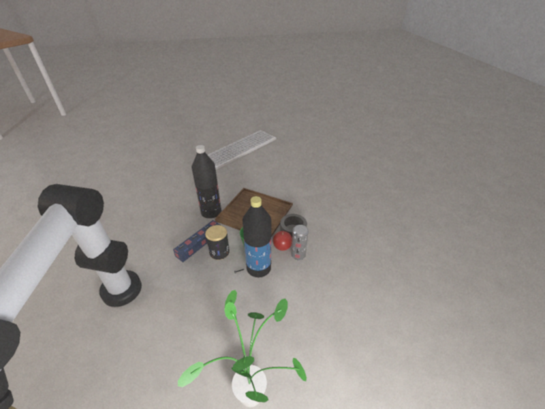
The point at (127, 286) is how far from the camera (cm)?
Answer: Somewhere near 96.5 centimetres.
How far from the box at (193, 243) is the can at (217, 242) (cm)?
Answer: Estimated: 12.3 centimetres.
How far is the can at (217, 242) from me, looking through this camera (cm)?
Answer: The depth is 103.8 centimetres.
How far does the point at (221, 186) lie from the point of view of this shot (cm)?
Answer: It's roughly 143.2 centimetres from the lens.
